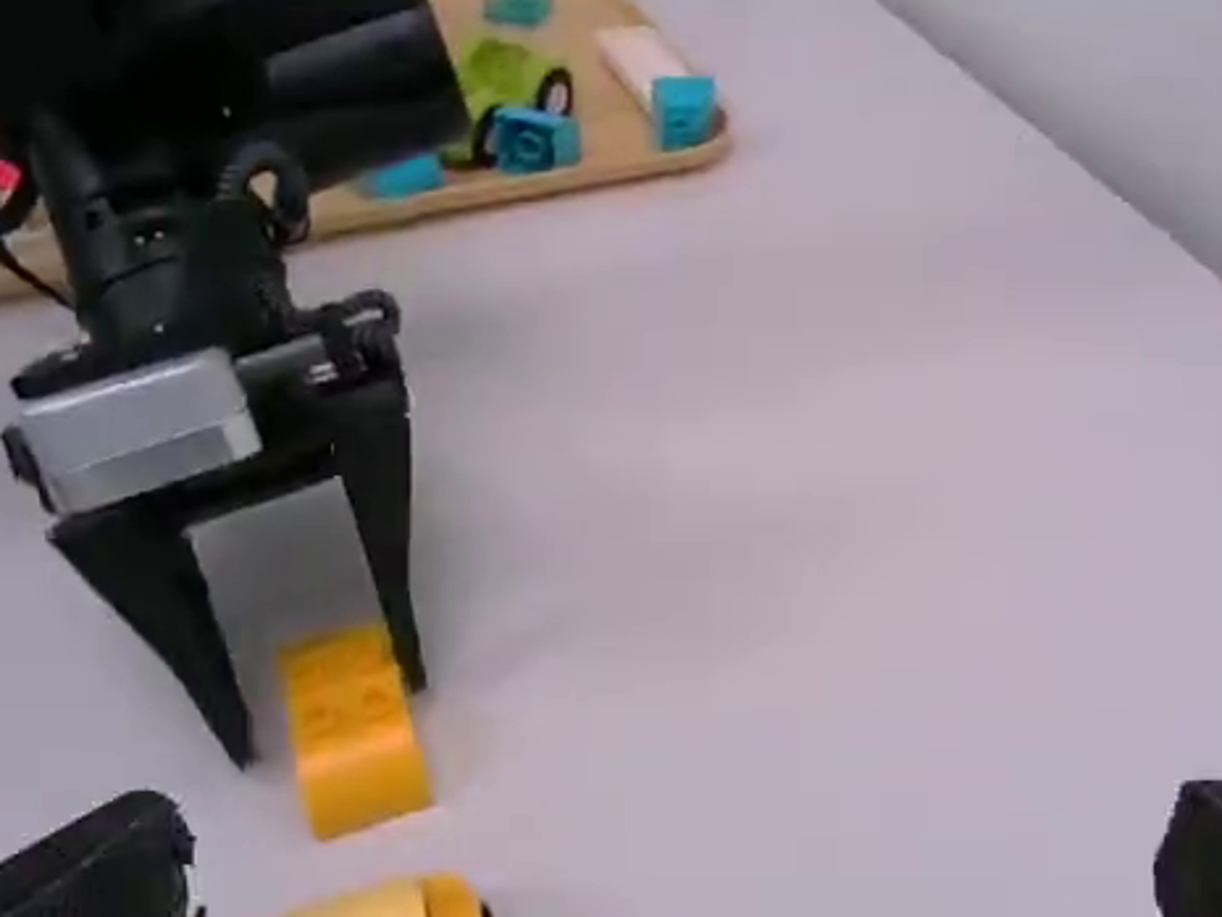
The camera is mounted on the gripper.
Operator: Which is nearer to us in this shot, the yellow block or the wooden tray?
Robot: The yellow block.
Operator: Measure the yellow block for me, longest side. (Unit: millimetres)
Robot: 54mm.
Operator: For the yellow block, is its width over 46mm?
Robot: No.
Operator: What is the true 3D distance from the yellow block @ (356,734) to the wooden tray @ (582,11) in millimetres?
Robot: 499mm.
